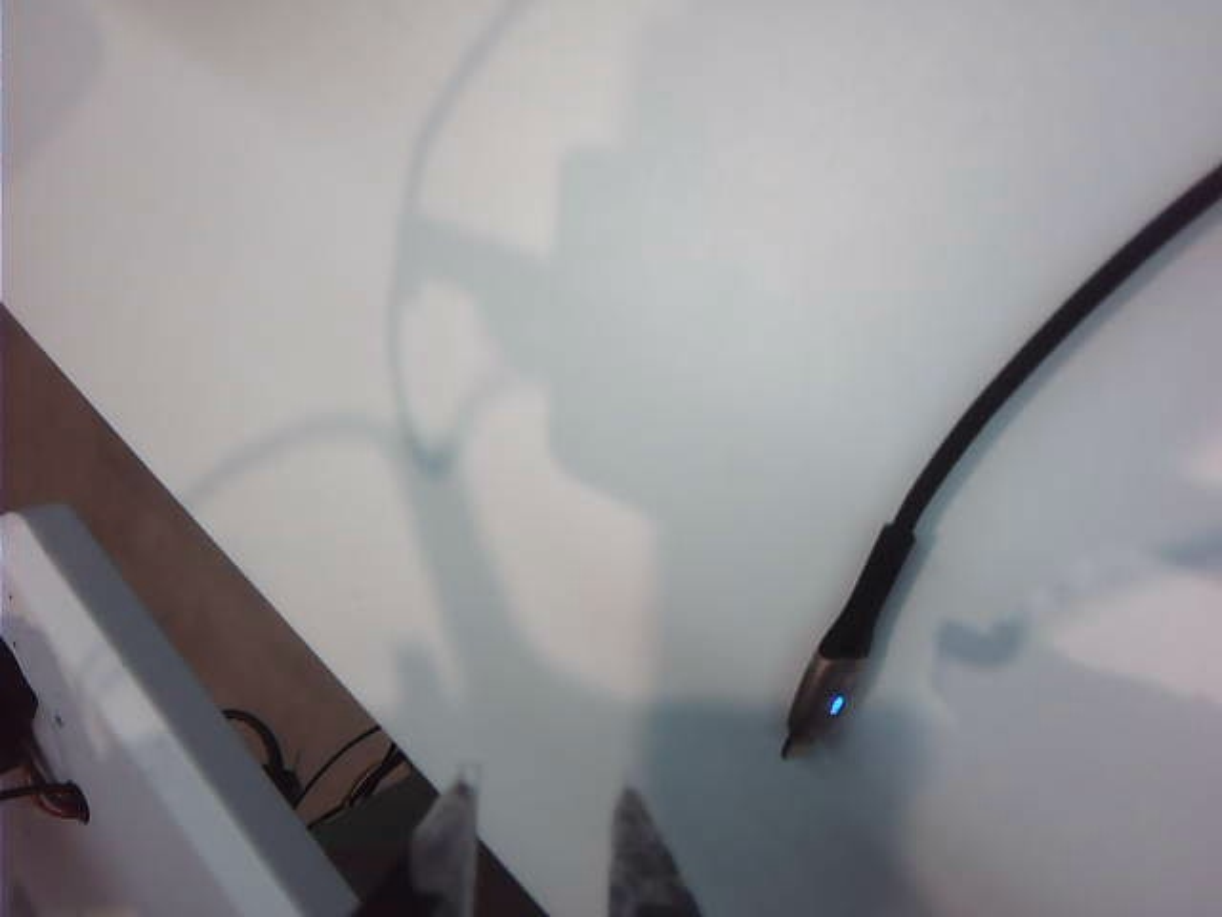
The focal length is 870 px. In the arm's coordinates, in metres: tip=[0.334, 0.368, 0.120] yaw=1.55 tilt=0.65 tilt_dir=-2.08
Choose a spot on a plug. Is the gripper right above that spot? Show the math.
Plug: at (841, 669)
Going straight down, the gripper lands at: (823, 565)
Gap right in the picture ≈ 0.006 m
Gap up in the picture ≈ -0.016 m
Picture right, in the arm's axes = (cos(yaw), sin(yaw)) = (cos(1.55), sin(1.55)) = (0.021, 1.000)
Picture up, in the arm's axes = (-sin(yaw), cos(yaw)) = (-1.000, 0.021)
Move = gap right × picture right + gap up × picture up = 0.006 × (0.021, 1.000) + (-0.016) × (-1.000, 0.021) = (0.016, 0.006) m
Goal = tip + move = (0.334, 0.368) + (0.016, 0.006) = (0.350, 0.374) m
Length of the move = √(0.016² + 0.006²) = 0.017 m
Lined up (within 0.02 m)? 0.017 < 0.02, so yes
